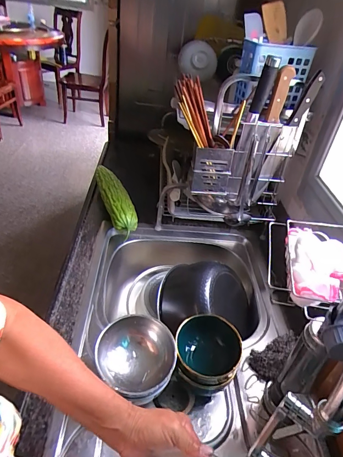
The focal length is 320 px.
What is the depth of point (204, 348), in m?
0.49
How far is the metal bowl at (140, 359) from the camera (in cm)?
51.0
